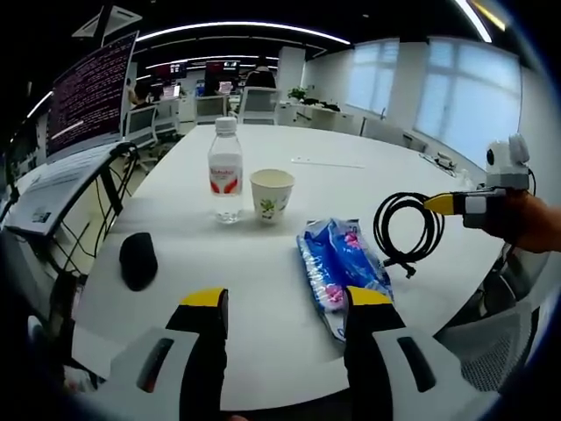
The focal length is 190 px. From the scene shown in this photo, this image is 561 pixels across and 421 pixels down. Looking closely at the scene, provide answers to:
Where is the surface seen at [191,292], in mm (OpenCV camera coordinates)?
(-123, 108, 201)

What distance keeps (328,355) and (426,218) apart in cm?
22.4

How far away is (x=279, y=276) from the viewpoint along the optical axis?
0.805 ft

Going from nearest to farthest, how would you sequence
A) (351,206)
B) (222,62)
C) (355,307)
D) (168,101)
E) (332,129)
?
1. (355,307)
2. (351,206)
3. (168,101)
4. (222,62)
5. (332,129)

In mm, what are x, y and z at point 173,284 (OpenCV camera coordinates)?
(-152, 102, 203)

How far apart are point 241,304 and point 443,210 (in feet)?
0.94

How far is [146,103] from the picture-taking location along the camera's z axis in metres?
1.43

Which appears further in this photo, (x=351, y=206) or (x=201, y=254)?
(x=351, y=206)

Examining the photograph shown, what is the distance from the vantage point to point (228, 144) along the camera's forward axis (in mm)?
245

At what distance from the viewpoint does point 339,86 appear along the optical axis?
13.178ft

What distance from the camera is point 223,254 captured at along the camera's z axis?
26.2 centimetres

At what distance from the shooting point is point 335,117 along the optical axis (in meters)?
3.08

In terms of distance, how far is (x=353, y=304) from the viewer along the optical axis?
8.7cm

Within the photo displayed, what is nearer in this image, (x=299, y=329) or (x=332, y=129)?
(x=299, y=329)

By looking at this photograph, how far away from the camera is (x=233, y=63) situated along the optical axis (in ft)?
8.08

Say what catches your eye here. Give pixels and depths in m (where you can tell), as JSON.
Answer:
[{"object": "paper cup", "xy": [273, 195], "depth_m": 0.289}, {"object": "coiled black cable", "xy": [405, 231]}, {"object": "white table", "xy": [289, 316], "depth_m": 0.198}, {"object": "clear water bottle", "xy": [225, 170]}, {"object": "lit screen", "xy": [90, 95]}, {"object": "blue snack packet", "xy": [340, 268], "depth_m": 0.230}]

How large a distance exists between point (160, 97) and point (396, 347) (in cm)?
365.6

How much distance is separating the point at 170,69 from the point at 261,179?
367.0 cm
